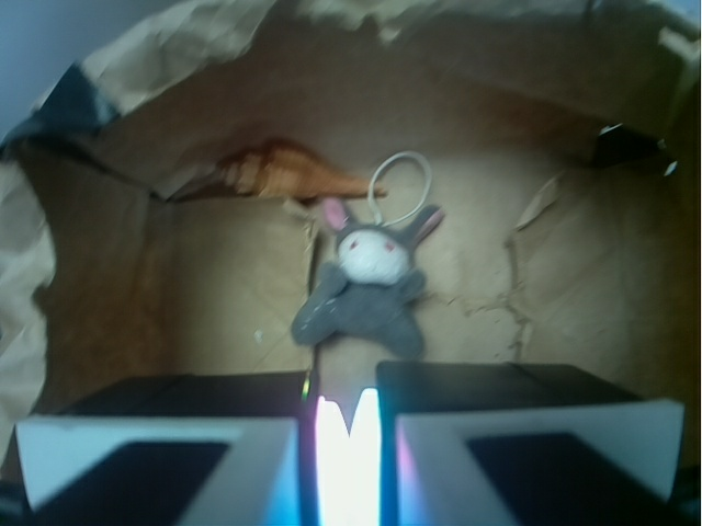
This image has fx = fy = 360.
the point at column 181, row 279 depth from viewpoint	209 mm.
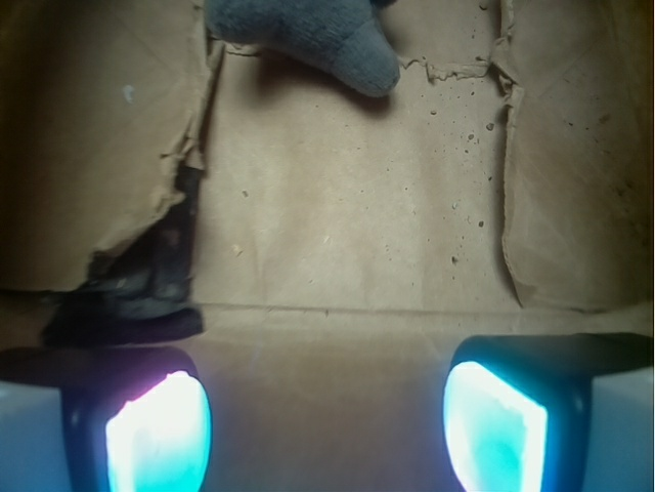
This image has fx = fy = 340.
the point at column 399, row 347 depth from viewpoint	95 mm.
